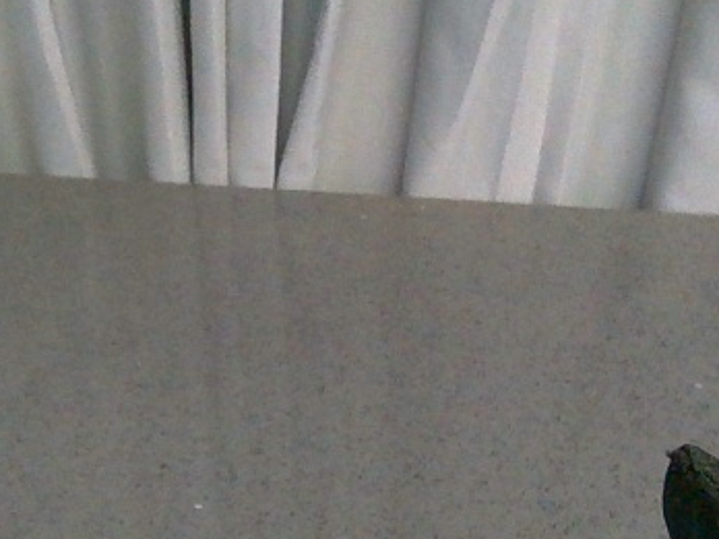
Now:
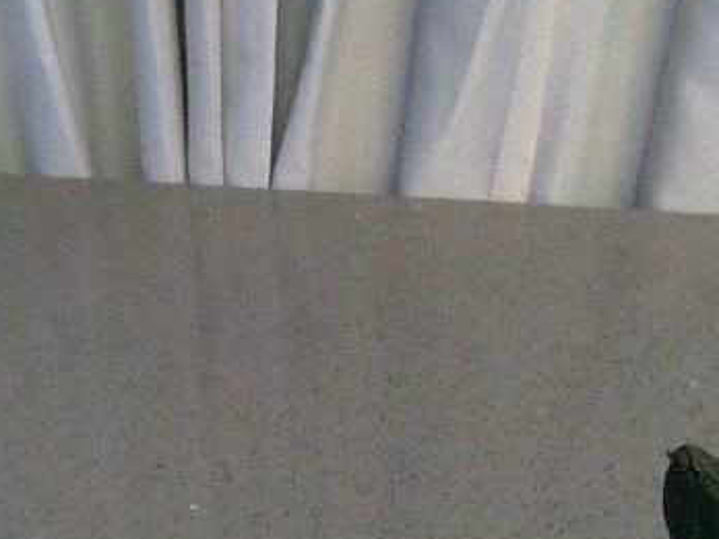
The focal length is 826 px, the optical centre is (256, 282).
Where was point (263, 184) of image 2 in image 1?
[268, 184]
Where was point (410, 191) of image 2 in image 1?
[415, 191]
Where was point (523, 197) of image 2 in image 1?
[528, 198]
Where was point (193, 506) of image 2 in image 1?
[198, 506]
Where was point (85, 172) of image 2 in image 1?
[90, 171]
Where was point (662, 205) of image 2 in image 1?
[666, 206]
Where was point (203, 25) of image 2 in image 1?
[209, 25]
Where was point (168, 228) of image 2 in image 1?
[173, 227]
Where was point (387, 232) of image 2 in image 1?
[392, 232]
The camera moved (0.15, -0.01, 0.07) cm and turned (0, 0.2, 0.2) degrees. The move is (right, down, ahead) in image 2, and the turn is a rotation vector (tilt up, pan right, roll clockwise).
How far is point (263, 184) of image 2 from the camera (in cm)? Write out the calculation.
Match in image 1: (268, 184)
Lens distortion: small
With the camera's turn undone = (268, 184) rotated by (0, -0.2, -0.2) degrees = (265, 184)
Shift in x = 265 − 263 = 2 px, too small to triangulate
Depth by eye ≈ 66.4 cm
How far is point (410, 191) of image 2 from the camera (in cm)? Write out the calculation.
Match in image 1: (415, 191)
Lens distortion: small
With the camera's turn undone = (415, 191) rotated by (0, -0.2, -0.2) degrees = (412, 191)
Shift in x = 412 − 410 = 2 px, too small to triangulate
Depth by eye ≈ 63.7 cm
